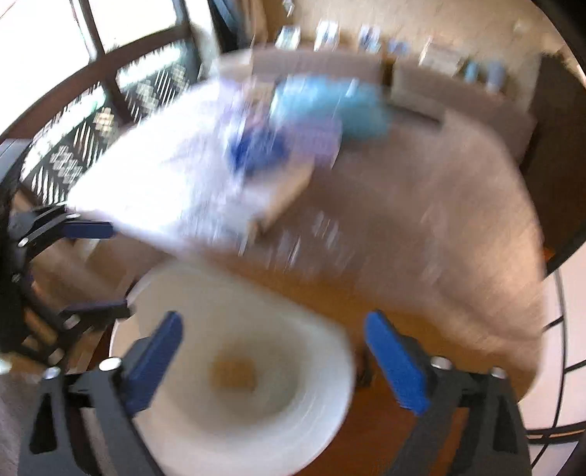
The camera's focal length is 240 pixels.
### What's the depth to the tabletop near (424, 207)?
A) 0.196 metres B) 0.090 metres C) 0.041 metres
A

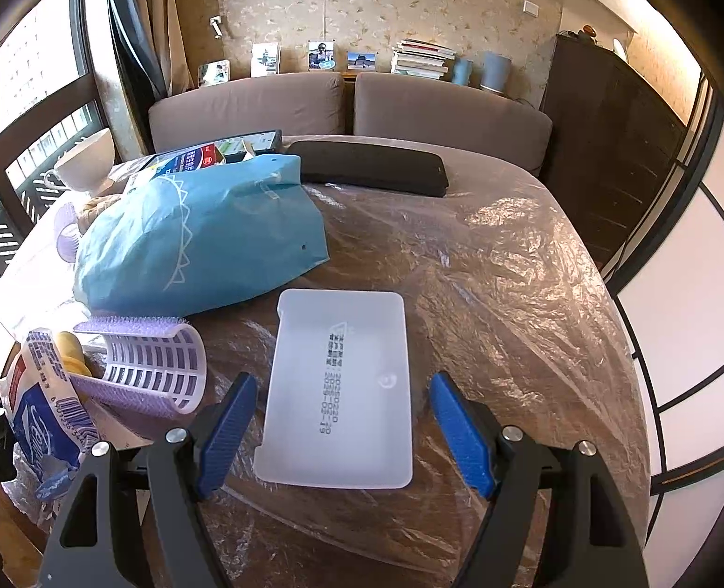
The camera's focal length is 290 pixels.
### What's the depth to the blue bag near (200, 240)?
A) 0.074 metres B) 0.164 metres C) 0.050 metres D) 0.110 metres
D

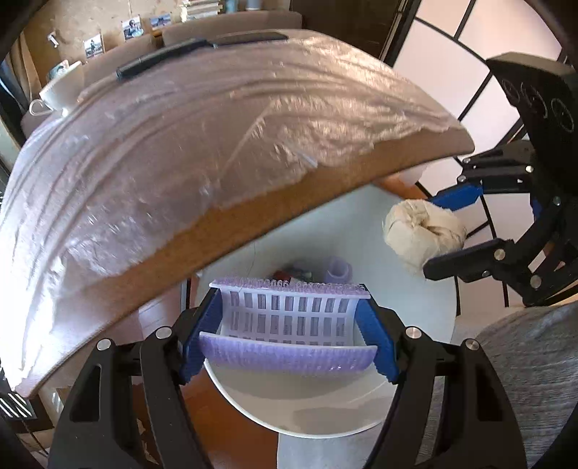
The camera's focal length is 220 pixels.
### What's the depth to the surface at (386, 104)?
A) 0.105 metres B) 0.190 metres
B

